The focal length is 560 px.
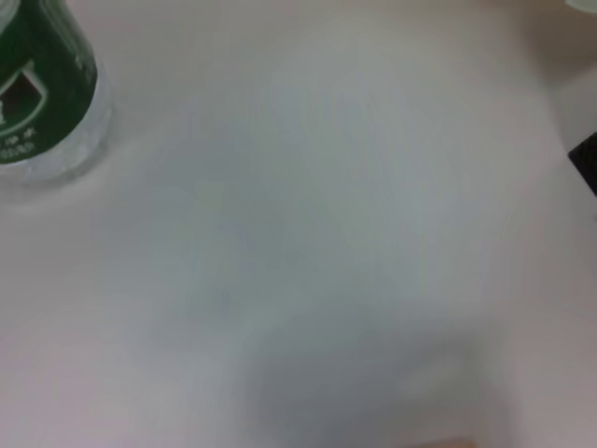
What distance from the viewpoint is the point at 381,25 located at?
0.232 m

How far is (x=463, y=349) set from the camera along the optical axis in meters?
0.202

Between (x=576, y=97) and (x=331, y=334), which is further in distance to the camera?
(x=576, y=97)

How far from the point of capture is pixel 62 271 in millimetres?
203

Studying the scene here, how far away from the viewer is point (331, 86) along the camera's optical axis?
225 mm

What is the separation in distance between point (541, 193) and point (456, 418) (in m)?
0.090

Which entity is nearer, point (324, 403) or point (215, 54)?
point (324, 403)

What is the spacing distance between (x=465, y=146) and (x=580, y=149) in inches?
1.66

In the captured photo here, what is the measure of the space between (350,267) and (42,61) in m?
0.119

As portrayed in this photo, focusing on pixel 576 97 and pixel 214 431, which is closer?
pixel 214 431

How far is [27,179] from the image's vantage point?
0.198 meters

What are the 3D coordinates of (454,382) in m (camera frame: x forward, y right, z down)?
(0.199, 0.052, 0.055)

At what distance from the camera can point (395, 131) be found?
22.1cm

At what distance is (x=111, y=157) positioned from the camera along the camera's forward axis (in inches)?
8.43

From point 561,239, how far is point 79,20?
0.205 metres

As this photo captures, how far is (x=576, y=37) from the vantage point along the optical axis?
0.235 m

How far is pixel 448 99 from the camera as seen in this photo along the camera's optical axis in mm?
226

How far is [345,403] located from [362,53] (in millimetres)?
135

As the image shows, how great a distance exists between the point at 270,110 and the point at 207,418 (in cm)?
11.6

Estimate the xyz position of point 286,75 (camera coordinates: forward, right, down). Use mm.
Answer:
(225, -7, -60)

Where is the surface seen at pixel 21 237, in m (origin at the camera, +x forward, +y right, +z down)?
(0.205, -0.102, 0.004)
